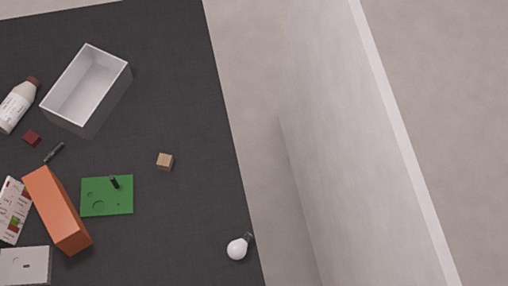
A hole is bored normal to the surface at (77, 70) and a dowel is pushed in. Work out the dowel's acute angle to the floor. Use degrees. 0
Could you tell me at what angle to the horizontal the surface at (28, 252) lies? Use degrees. 0
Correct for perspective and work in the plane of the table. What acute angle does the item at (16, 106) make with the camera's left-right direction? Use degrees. 64
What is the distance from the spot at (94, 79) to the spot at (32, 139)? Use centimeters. 18.5
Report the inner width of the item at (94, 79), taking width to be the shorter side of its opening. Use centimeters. 9.8
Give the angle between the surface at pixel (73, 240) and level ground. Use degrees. 90
